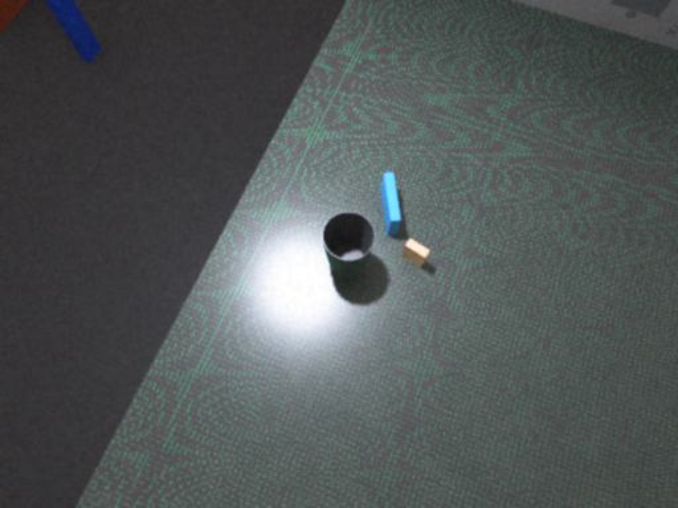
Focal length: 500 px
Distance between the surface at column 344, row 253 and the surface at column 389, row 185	16 centimetres
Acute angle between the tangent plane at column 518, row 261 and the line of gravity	90 degrees
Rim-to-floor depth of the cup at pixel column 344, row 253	12 centimetres
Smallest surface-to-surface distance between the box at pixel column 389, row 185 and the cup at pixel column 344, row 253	6 centimetres
